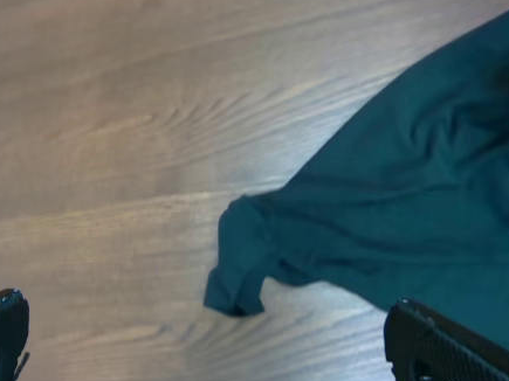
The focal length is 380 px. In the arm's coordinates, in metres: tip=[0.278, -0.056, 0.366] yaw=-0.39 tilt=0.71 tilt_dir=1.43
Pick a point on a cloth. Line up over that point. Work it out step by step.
Cloth: pixel (425, 213)
Where the gripper would land: (272, 277)
Error right in the image ≈ 0.171 m
Error up in the image ≈ 0.070 m
Image right, in the arm's axes = (cos(yaw), sin(yaw)) = (cos(-0.39), sin(-0.39)) = (0.925, -0.380)
Image up, in the arm's axes = (-sin(yaw), cos(yaw)) = (0.380, 0.925)
Move = error right × image right + error up × image up = 0.171 × (0.925, -0.380) + 0.070 × (0.380, 0.925) = (0.185, 0.000) m
New position = tip + move = (0.278, -0.056) + (0.185, 0.000) = (0.463, -0.056) m
Length of the move = √(0.185² + 0.000²) = 0.185 m
Lined up to begin with (within 0.02 m)? 0.185 ≥ 0.02, so no
